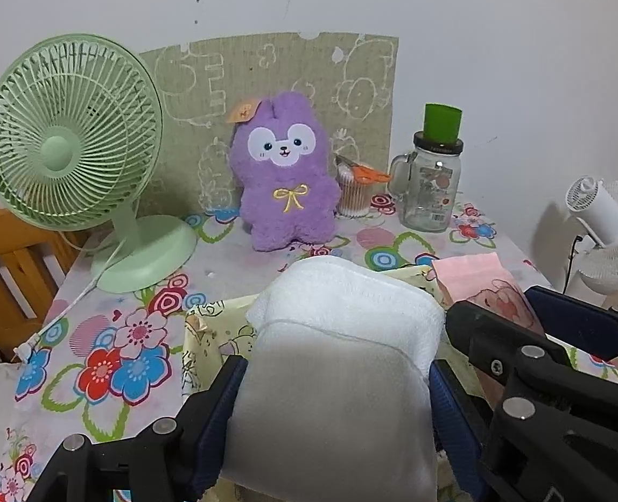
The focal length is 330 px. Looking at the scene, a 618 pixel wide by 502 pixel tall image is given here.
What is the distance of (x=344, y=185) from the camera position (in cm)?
48.5

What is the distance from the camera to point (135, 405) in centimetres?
25.8

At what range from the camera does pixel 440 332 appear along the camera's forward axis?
0.110 meters

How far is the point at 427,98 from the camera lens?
0.493m

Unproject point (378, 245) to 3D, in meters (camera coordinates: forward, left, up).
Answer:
(0.450, -0.095, 0.009)

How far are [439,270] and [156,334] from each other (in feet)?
1.014

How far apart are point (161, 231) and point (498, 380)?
477 millimetres

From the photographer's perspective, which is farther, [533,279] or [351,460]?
[533,279]

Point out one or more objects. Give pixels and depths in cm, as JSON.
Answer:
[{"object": "pink pack", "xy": [482, 284], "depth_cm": 12.8}, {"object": "green desk fan", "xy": [73, 153], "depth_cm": 24.2}, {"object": "white soft tissue pack", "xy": [342, 373], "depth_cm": 9.4}, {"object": "purple plush toy", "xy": [286, 174], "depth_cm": 41.5}, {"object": "yellow cartoon-print fabric box", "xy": [210, 330], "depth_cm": 23.3}]

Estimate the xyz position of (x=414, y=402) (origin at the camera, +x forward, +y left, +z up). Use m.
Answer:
(0.090, -0.032, -0.046)

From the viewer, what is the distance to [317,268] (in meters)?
0.119

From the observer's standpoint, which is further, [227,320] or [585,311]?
[227,320]

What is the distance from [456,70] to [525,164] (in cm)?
27.8

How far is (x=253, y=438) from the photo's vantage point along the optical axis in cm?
8.0

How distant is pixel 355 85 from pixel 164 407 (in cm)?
49.6

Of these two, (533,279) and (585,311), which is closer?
(585,311)

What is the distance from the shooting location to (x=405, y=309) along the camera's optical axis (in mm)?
112

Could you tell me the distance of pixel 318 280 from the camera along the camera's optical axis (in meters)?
0.116
